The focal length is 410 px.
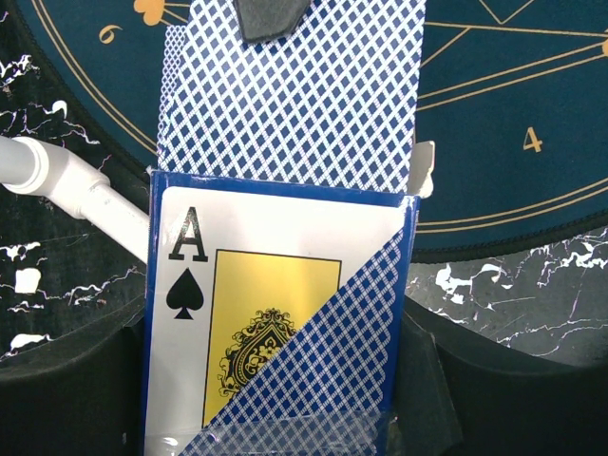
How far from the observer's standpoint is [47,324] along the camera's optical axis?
0.28 m

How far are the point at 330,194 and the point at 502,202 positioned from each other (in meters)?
0.20

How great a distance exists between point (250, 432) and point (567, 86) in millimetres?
270

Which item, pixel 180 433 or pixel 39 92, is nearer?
pixel 180 433

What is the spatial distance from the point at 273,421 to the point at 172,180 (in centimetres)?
6.3

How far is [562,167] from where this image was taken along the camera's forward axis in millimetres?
257

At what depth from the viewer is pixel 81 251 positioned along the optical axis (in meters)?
0.28

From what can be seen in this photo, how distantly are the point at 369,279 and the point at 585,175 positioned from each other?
222 mm

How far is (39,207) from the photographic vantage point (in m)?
0.28

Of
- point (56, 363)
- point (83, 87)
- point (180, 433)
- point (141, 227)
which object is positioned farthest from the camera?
point (83, 87)

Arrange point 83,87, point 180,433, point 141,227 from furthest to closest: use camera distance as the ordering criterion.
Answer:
point 83,87, point 141,227, point 180,433

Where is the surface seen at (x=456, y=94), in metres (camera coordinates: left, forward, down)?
(-0.094, 0.261, -0.082)

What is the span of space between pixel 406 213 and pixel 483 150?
185 millimetres

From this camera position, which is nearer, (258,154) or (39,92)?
(258,154)

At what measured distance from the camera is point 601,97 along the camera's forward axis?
0.26 meters

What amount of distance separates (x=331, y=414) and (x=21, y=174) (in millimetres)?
215

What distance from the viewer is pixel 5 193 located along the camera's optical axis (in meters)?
0.28

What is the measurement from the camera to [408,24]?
10.2cm

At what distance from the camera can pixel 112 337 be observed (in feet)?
0.28

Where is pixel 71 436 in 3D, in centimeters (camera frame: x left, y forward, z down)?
(3.7, 6.2, 3.3)

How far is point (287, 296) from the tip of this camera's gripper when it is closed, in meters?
0.05

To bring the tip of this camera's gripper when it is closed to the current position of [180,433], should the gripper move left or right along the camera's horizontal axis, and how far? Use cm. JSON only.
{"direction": "left", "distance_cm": 1.9}

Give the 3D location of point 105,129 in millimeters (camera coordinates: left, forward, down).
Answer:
(135, 272, -67)

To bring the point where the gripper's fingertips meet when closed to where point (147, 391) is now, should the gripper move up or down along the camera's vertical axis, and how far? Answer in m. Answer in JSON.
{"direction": "down", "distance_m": 0.019}

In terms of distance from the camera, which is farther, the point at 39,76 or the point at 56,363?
the point at 39,76

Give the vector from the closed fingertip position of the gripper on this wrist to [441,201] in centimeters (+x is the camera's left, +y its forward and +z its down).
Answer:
(-9.6, 11.2, -3.7)

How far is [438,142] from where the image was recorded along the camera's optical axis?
261mm
